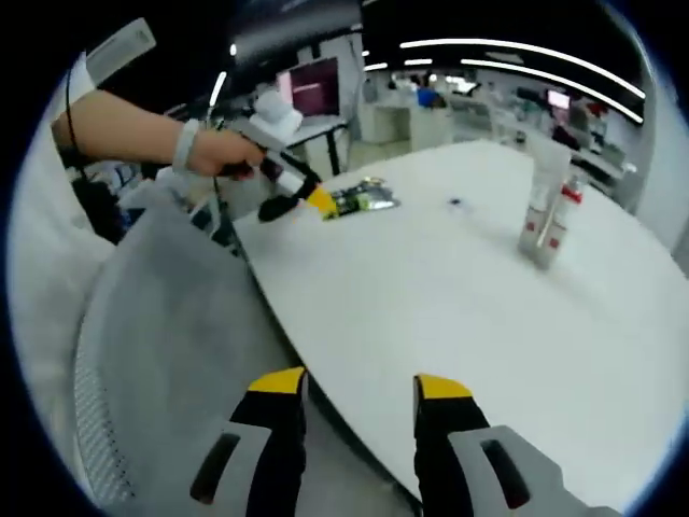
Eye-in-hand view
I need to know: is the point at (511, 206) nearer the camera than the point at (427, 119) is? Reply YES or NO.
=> YES
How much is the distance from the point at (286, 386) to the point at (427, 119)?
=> 289.8 cm
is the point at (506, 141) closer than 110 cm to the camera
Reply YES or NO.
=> NO
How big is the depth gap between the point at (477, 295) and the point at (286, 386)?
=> 17.8 cm
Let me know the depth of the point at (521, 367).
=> 18.5 cm
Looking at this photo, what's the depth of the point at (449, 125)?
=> 162.7 cm
